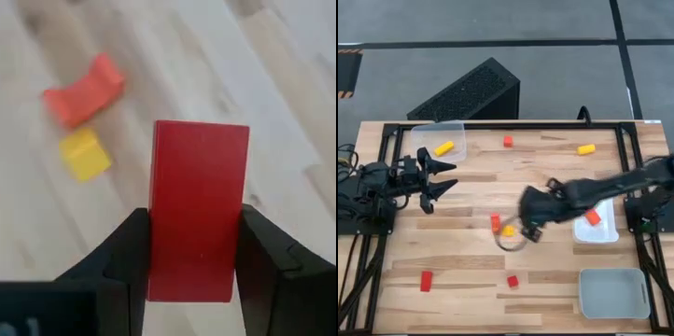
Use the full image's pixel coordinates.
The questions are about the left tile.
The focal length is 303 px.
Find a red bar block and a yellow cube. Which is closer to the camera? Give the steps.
Red bar block: pixel (197, 187), depth ≈ 9.3 cm
Yellow cube: pixel (83, 153), depth ≈ 24.9 cm
Comparison: 9.3 < 24.9
Answer: red bar block
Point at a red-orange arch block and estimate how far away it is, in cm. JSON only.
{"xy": [86, 90], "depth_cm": 25.1}
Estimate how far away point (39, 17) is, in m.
0.27
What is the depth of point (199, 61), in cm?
27.4
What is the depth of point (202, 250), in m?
0.09
